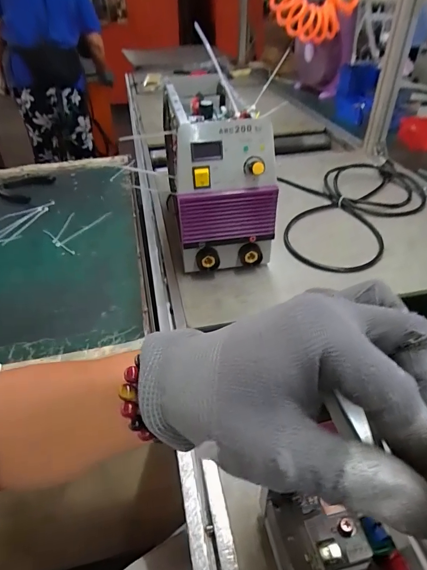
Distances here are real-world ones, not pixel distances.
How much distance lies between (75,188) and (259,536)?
33.27 inches

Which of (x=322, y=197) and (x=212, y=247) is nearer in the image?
(x=212, y=247)

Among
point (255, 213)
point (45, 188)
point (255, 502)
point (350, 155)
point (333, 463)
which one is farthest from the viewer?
point (350, 155)

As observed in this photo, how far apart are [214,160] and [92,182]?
49.9 centimetres

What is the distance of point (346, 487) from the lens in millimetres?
130

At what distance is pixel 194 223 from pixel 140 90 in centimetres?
144.2

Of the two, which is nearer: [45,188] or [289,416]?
[289,416]

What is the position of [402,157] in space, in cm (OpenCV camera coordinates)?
(53.5, -36.2, 105.6)

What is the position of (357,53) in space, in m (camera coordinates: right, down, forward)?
(0.672, -1.078, 1.742)

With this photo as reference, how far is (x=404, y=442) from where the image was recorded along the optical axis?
0.440 ft

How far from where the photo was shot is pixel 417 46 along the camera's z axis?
1482mm

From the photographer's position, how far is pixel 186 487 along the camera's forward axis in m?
0.372

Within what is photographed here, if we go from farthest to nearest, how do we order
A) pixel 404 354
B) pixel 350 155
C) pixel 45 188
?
pixel 350 155 → pixel 45 188 → pixel 404 354

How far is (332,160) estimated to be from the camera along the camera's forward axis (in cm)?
99.9

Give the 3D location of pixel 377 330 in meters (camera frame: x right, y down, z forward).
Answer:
(0.070, 0.019, 0.157)

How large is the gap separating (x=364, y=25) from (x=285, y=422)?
1.936 m

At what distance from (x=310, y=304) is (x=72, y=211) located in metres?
0.759

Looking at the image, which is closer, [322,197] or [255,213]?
[255,213]

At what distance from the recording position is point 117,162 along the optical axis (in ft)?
3.252

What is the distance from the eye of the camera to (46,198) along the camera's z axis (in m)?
0.870

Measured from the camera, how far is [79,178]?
0.935 metres

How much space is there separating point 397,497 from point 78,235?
70.6 centimetres

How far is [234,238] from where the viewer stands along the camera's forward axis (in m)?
0.582
